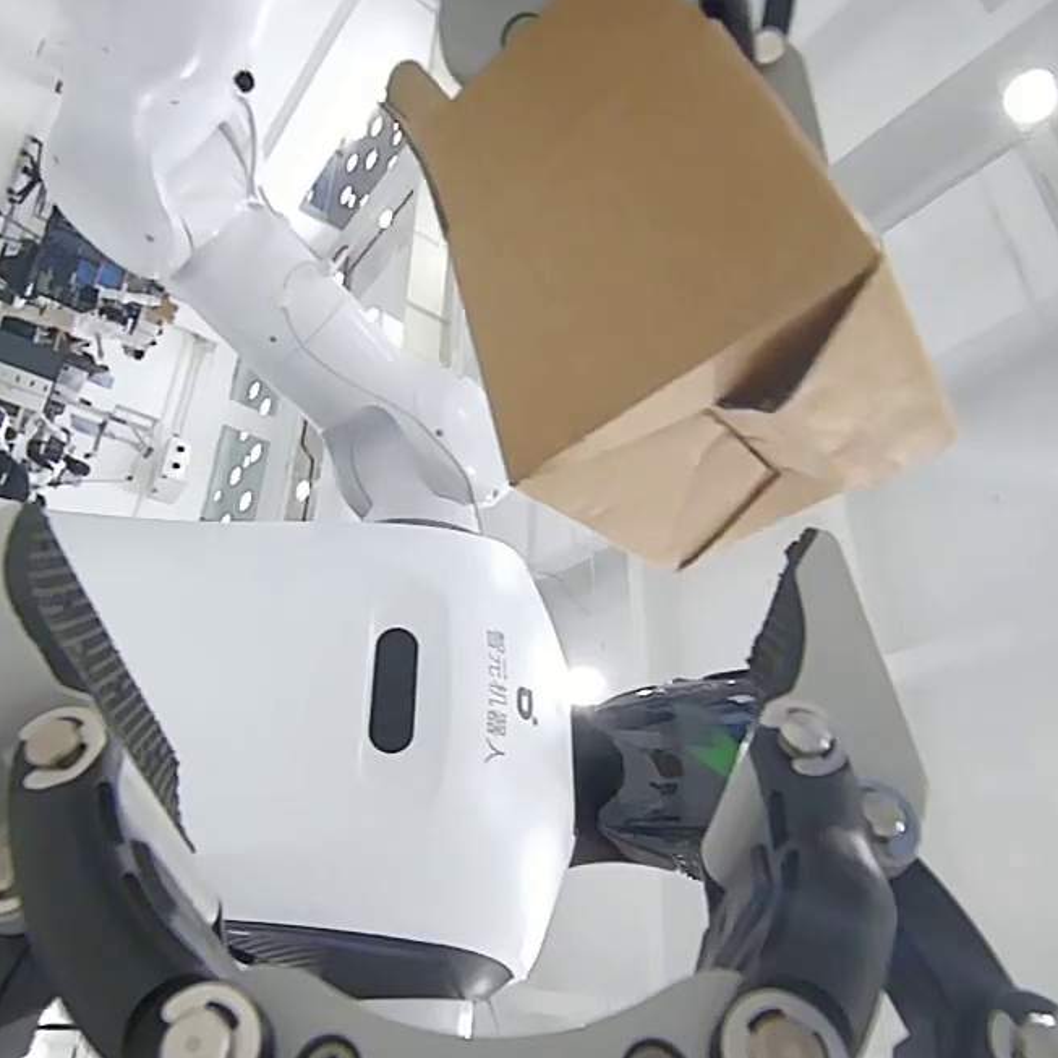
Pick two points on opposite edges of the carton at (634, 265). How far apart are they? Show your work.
True span ≈ 7.7 cm
Edge pixels: (473, 337), (828, 179)
Span in pixels = √((828 - 473)² + (337 - 179)²) = 389 px
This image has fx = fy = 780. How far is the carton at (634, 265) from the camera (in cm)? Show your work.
Depth = focal length × true span / span in pixels = 780 × 7.7 / 389 = 15.4 cm
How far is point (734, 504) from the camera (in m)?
0.197
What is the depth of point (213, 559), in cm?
43.7
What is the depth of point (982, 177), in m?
4.343
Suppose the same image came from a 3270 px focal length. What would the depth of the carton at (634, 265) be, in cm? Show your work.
Depth = focal length × true span / span in pixels = 3270 × 7.7 / 389 = 64.7 cm
